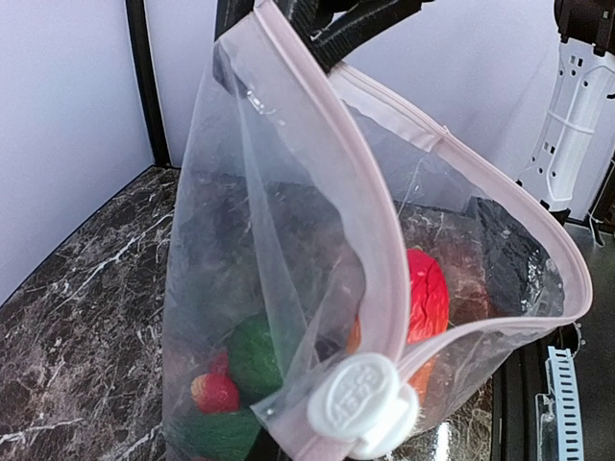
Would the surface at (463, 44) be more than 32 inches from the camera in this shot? No
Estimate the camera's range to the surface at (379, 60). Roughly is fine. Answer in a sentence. I'd estimate 20 inches.
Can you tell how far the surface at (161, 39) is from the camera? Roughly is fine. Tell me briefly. About 23 inches.
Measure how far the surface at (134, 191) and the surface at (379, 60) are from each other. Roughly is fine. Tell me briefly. Roughly 21 inches in a straight line.
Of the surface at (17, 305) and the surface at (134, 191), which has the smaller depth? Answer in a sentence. The nearer one is the surface at (17, 305).
